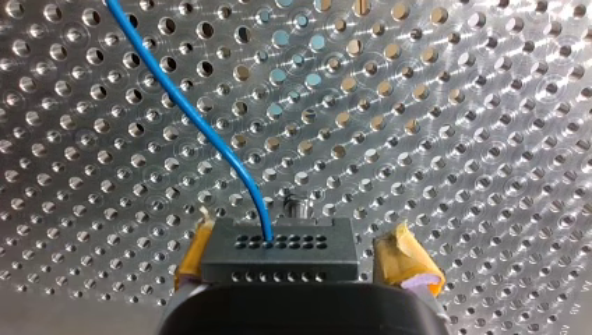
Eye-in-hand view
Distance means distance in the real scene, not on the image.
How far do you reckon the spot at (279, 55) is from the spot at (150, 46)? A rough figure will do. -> Around 7 cm
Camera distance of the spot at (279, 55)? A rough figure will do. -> Around 23 cm
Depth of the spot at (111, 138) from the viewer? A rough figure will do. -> Around 25 cm
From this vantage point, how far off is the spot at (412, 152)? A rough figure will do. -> Around 25 cm
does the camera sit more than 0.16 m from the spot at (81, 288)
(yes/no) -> Yes
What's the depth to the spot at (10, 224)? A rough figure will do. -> Around 28 cm
